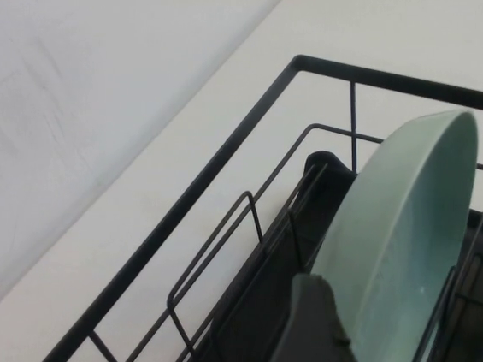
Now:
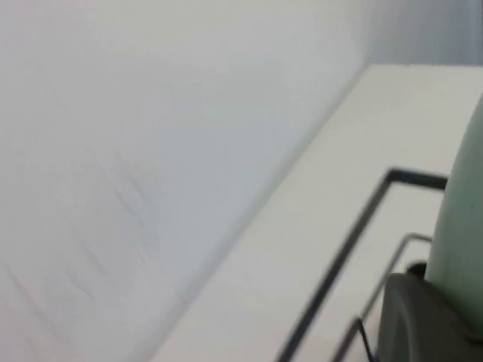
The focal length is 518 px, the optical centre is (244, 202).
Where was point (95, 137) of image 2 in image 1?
[5, 19]
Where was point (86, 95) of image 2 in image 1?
out of view
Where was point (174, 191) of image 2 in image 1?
[98, 87]
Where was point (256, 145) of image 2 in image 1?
[188, 44]
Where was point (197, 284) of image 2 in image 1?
[123, 187]
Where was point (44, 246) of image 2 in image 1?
out of view
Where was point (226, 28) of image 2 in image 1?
out of view
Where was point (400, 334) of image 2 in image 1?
on the gripper
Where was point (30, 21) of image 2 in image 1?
out of view
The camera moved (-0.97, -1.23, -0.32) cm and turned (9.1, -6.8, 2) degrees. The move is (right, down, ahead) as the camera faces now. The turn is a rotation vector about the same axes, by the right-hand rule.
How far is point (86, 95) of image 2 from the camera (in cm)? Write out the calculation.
In image 1: out of view, so can't triangulate
Depth by eye ~ 39.8 cm
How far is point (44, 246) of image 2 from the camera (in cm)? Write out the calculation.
In image 1: out of view, so can't triangulate
Depth by eye ~ 39.5 cm
